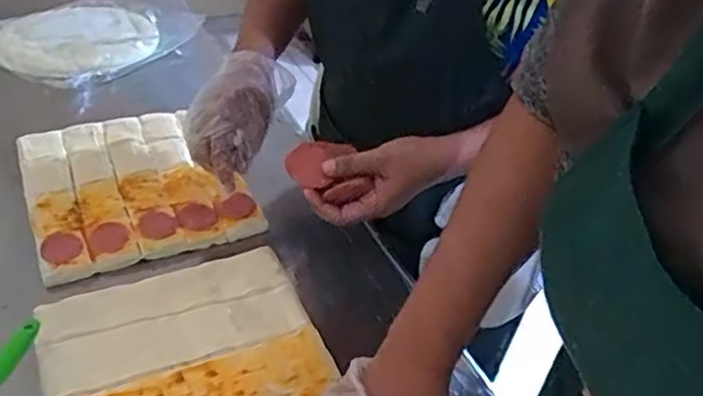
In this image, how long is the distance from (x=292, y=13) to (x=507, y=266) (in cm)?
49.7

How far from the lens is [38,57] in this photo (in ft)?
3.61

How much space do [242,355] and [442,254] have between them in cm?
25.7

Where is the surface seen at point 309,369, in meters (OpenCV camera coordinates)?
(-0.040, 0.163, 0.612)

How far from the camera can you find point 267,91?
2.286ft

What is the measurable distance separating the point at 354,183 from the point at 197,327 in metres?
0.21

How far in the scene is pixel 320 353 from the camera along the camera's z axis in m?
0.62

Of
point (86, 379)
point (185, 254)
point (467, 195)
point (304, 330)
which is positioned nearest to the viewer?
point (467, 195)

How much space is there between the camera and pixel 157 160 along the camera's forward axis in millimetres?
815

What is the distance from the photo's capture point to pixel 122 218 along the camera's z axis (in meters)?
0.73

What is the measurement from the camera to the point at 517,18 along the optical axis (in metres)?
0.58

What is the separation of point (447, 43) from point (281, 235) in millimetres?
439

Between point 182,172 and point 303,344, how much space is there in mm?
297

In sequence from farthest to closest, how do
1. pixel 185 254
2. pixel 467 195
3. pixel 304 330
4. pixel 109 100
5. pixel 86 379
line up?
pixel 109 100, pixel 185 254, pixel 304 330, pixel 86 379, pixel 467 195

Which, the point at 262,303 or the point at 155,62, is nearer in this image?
the point at 262,303

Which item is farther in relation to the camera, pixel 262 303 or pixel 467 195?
pixel 262 303

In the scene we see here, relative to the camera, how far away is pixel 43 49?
112.2 centimetres

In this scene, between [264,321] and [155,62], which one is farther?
[155,62]

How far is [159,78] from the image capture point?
1.23 m

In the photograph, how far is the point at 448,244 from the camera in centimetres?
45.5

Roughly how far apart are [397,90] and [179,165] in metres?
0.32

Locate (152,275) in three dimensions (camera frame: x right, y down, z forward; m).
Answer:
(-0.219, 0.085, 0.706)

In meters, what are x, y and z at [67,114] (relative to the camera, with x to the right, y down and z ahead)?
(-0.541, -0.159, 1.222)
